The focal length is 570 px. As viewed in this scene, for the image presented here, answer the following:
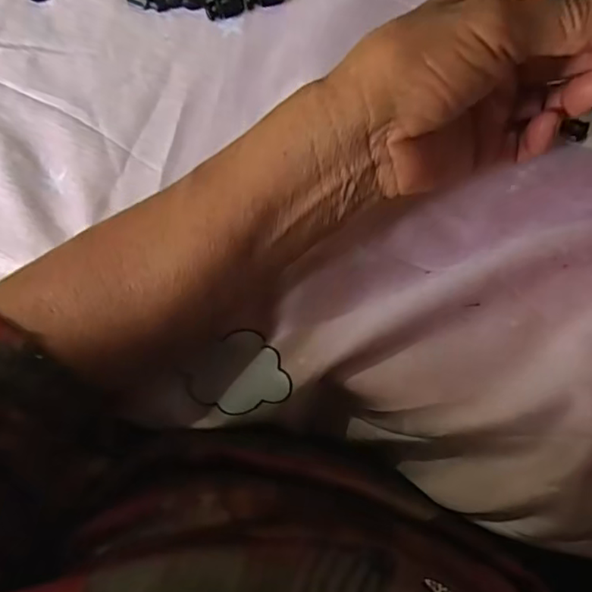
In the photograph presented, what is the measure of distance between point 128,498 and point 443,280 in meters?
0.182

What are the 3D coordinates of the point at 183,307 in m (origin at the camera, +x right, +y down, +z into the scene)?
(-0.049, 0.006, 0.250)

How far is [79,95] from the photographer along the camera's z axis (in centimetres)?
32.3

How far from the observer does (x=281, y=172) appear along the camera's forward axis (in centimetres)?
23.4

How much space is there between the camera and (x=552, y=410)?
0.890 feet

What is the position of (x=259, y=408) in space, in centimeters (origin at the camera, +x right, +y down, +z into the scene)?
(-1.9, 5.9, 29.0)

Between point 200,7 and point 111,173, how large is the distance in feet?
0.340

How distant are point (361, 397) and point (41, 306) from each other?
0.155 meters

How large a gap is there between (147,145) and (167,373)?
12.2cm

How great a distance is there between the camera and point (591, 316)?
286 mm

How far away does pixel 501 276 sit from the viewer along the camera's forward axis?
0.931ft

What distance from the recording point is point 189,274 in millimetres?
242

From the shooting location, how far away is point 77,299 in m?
0.239

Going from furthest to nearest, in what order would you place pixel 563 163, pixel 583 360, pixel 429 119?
1. pixel 563 163
2. pixel 583 360
3. pixel 429 119

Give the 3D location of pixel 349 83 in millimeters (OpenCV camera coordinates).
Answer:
(21, -79, 226)

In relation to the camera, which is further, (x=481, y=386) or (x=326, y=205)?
(x=481, y=386)

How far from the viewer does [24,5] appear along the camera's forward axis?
337 millimetres

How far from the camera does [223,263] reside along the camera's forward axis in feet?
0.803

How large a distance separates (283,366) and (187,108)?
0.148 meters

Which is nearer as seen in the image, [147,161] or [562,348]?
[562,348]

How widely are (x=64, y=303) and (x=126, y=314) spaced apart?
25 mm

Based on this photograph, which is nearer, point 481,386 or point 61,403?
point 61,403

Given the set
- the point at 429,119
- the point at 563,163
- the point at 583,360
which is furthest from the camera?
the point at 563,163
